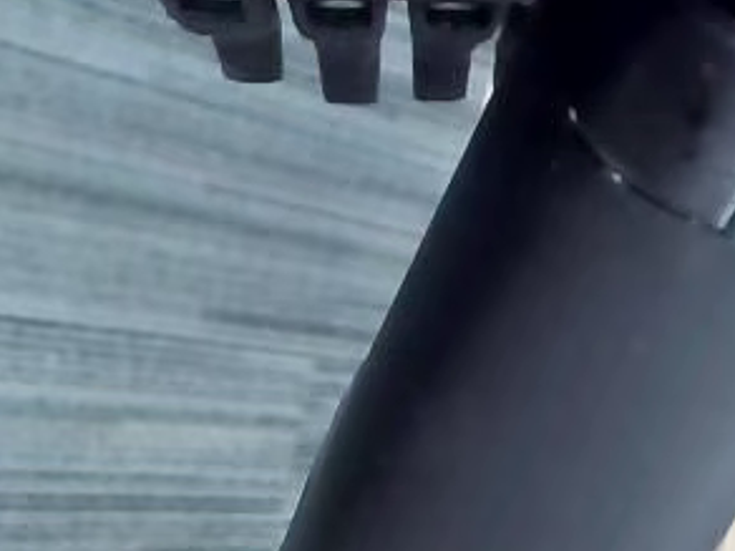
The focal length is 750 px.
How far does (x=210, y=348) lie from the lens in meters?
0.621

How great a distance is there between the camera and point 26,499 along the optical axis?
22.74 inches

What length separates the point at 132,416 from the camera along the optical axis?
60.2 cm

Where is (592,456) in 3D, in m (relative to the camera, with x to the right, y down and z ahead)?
(0.016, 0.013, 0.052)

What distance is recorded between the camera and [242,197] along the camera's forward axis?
62.1 centimetres

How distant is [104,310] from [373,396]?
1.844ft

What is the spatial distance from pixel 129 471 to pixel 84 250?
17.1 cm

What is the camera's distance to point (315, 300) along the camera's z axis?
654mm

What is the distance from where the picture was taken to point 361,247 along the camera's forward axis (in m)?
0.666

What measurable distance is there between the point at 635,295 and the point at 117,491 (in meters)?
0.611

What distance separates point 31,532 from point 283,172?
1.044 ft

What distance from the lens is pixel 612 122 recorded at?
0.046 m

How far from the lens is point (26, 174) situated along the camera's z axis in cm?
55.7

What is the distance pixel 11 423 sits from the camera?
569 millimetres

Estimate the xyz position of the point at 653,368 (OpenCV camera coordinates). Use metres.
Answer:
(0.019, 0.006, 0.049)

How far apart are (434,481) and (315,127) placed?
0.604 meters

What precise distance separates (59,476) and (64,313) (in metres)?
0.118

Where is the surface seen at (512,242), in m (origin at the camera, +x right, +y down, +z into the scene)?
(0.010, -0.002, 0.051)
